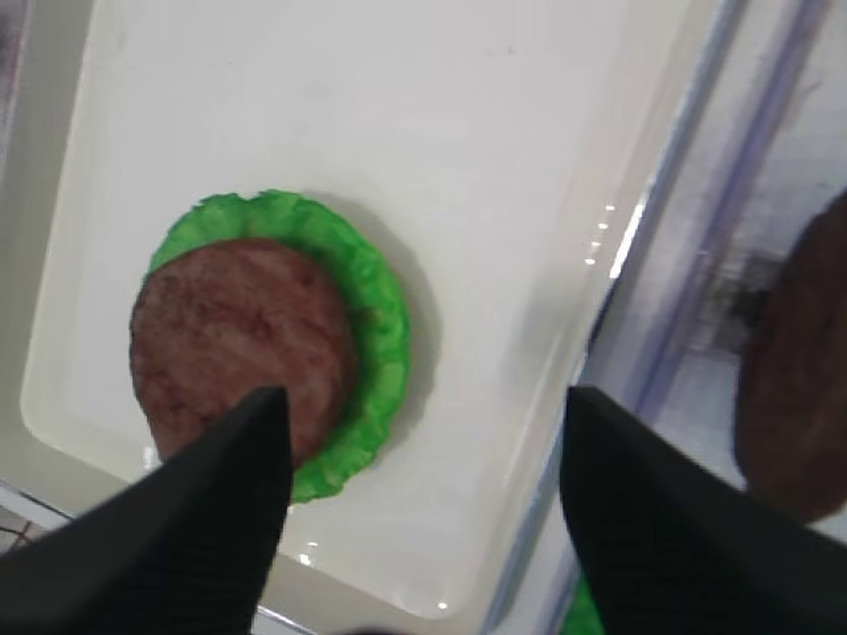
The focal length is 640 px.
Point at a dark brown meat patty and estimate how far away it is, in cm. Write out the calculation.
Location: (240, 316)
Edge pixels: (131, 345), (353, 355)
Apparent span = √((353 - 131)² + (355 - 345)²) = 222 px
Actual span ≈ 8.4 cm
Distance = focal length × actual span / apparent span = 640 × 8.4 / 222 = 24.2 cm
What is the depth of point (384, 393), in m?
0.235
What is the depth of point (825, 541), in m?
0.070
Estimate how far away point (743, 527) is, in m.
0.073
